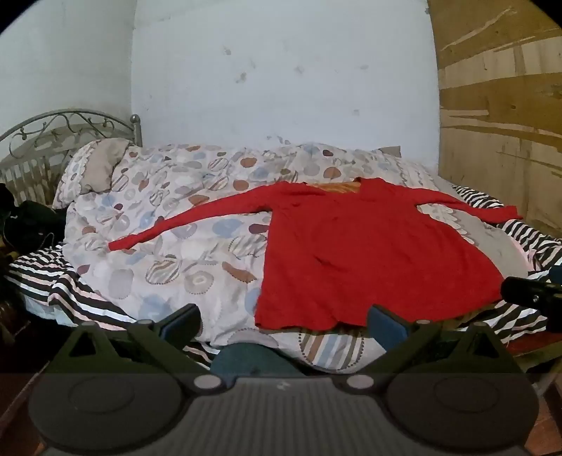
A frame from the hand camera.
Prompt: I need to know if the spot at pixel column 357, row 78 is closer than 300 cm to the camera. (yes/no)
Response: Yes.

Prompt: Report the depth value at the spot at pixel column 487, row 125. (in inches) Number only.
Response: 34.7

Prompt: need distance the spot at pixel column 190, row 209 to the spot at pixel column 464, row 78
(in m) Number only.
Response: 1.541

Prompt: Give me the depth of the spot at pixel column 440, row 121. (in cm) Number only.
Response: 139.9

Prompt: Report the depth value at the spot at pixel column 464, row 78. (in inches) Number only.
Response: 38.1

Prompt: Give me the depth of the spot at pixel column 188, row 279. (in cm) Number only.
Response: 38.7

